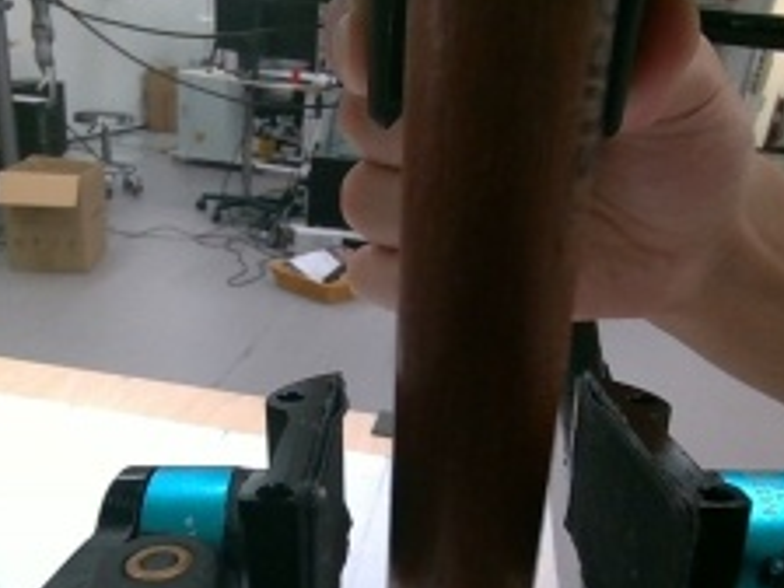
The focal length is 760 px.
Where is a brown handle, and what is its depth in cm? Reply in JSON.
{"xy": [502, 103], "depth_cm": 7.3}
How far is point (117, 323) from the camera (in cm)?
244.3
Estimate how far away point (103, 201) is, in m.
3.040
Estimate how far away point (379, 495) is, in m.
0.532
